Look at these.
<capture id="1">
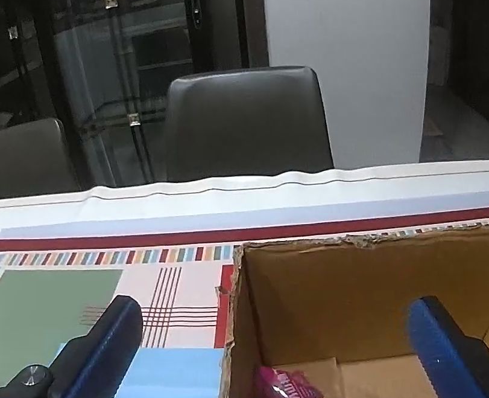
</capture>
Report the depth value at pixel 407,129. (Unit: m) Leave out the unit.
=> 1.31
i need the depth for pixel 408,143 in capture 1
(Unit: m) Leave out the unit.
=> 1.35
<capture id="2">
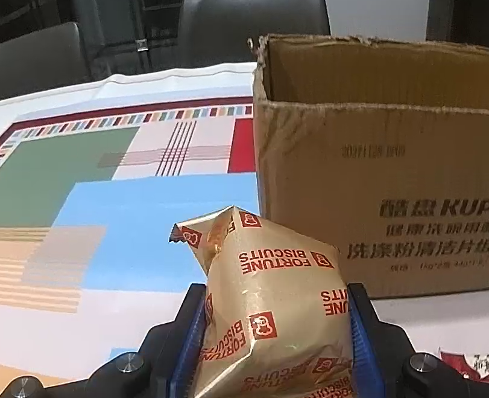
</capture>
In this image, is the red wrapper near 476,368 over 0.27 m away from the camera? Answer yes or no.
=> no
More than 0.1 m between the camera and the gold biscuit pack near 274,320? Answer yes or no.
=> no
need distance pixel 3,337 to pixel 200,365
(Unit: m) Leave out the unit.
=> 0.26
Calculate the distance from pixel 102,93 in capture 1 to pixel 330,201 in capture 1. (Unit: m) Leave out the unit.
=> 1.24
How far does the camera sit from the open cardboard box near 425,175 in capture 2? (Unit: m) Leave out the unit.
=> 0.18
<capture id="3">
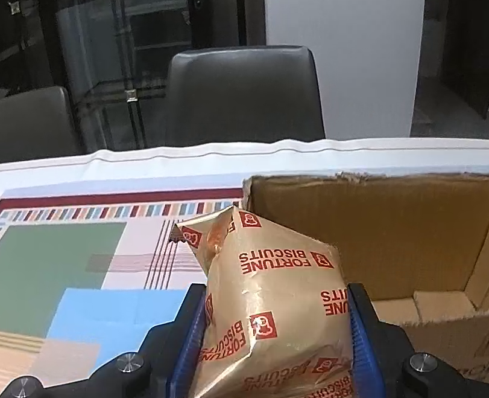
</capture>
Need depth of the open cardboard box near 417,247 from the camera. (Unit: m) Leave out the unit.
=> 0.30
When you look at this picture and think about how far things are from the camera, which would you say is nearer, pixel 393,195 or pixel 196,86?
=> pixel 393,195
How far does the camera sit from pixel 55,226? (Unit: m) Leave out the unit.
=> 0.50
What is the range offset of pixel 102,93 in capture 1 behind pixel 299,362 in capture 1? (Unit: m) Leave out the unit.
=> 1.13
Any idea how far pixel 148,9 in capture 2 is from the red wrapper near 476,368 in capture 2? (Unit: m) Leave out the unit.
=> 1.56
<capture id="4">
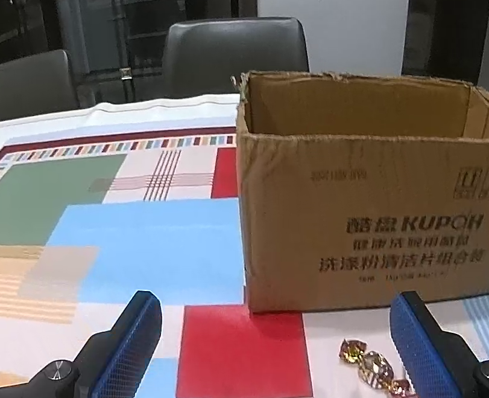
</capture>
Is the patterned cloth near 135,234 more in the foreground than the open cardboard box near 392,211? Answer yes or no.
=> no
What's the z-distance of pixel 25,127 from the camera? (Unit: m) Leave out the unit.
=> 0.66
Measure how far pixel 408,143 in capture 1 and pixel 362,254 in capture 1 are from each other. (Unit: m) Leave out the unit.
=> 1.27
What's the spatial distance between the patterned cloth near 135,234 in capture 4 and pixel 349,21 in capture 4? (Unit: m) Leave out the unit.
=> 1.22
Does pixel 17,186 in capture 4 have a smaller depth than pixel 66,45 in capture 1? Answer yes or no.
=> yes
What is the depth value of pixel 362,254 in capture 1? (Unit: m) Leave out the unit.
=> 0.24
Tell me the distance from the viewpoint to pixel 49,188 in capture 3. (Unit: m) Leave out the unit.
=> 0.59
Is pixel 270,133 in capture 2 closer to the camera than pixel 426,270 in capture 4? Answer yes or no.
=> yes
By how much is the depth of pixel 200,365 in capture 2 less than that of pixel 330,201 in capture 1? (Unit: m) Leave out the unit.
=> 0.44
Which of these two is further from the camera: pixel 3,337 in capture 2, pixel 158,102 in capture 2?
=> pixel 158,102 in capture 2
